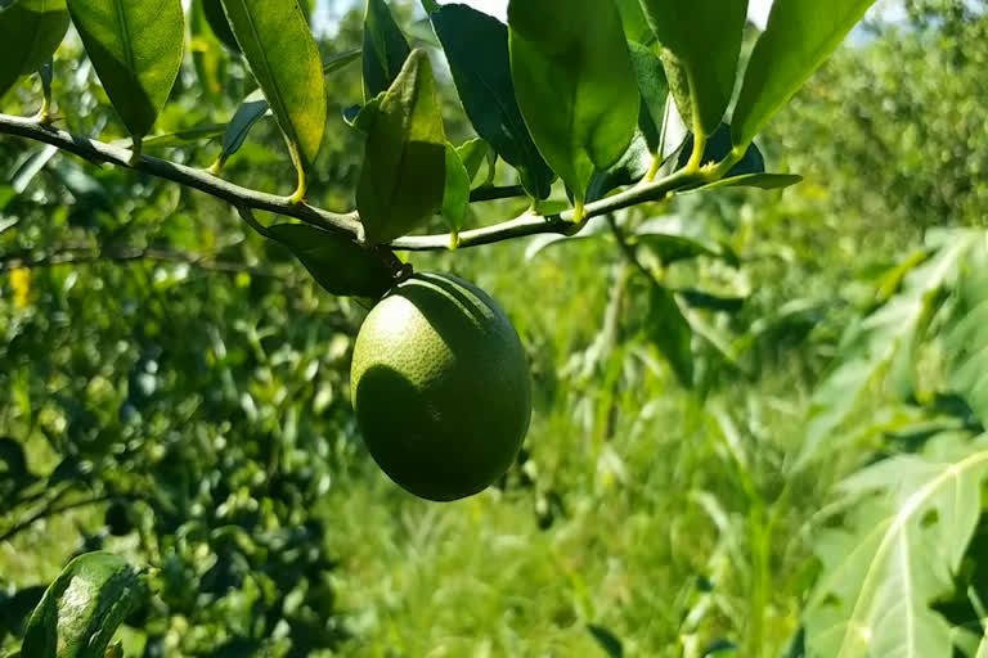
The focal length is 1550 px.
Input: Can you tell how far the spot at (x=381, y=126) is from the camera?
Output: Around 408mm
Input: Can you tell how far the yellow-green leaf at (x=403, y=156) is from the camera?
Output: Around 410mm
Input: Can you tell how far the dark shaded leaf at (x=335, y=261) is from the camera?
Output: Around 446mm
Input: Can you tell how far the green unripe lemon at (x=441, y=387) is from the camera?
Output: Around 448mm
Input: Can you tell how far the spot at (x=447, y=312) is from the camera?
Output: Around 457mm
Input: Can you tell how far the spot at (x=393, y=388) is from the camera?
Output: Around 452mm
